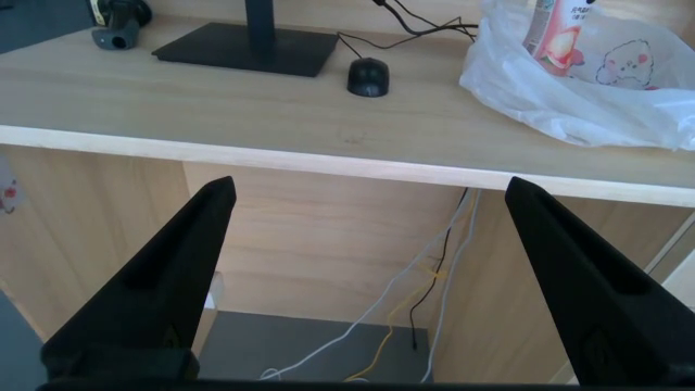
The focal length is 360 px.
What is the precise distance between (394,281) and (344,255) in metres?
0.172

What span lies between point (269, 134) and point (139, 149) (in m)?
0.110

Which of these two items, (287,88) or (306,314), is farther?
(306,314)

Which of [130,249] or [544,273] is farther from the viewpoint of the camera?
[130,249]

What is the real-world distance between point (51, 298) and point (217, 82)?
441mm

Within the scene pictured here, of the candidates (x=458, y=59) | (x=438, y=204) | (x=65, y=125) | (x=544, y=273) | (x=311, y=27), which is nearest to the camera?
(x=544, y=273)

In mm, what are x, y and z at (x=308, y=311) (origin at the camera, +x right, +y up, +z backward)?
(-127, -356, -1189)

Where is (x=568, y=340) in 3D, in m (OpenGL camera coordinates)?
(0.060, -0.036, -0.095)

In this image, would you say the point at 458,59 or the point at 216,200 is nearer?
the point at 216,200

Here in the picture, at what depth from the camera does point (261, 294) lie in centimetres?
115.8

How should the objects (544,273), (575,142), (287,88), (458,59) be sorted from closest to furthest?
1. (544,273)
2. (575,142)
3. (287,88)
4. (458,59)

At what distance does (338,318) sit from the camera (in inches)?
47.05

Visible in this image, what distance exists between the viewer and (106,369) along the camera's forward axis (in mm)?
62

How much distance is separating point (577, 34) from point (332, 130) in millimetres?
323

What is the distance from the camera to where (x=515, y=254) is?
65.0 centimetres

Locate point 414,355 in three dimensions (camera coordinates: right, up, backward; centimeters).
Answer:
(21.4, -47.6, -111.9)

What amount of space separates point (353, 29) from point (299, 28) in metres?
0.105

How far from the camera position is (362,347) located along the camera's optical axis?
44.41 inches

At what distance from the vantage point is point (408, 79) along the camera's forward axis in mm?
467

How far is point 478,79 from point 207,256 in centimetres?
38.5

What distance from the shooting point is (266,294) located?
3.791 ft

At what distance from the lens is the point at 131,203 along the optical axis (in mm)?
689

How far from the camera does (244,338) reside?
1138 mm
